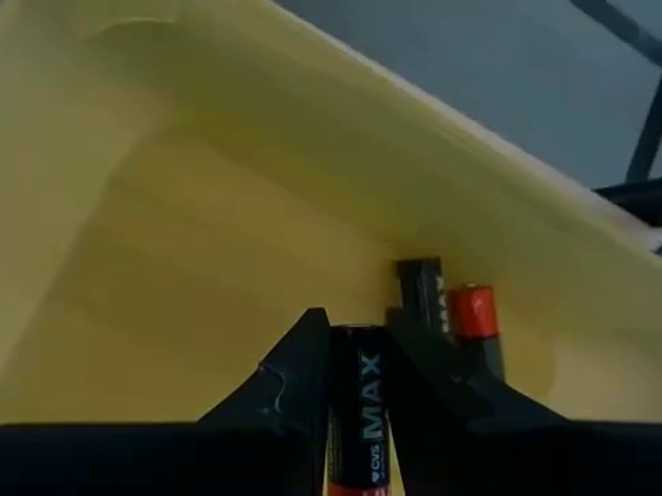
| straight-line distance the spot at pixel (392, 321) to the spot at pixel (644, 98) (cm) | 132.8 |
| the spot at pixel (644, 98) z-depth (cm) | 112.1 |
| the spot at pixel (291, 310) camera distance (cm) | 14.7 |
